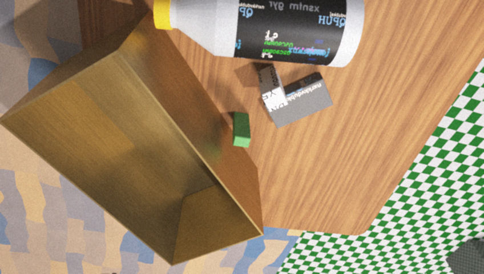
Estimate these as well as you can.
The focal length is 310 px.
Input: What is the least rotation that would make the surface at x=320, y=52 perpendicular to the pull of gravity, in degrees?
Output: 22°.
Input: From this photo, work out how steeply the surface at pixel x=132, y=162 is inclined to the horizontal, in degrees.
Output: 90°.
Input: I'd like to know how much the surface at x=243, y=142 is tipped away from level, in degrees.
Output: 0°.
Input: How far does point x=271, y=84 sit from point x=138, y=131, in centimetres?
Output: 18.2 centimeters.
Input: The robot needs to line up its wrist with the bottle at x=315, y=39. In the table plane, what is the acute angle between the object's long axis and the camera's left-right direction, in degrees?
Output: 6°.
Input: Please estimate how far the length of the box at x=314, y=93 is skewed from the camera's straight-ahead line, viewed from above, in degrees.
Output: 65°.
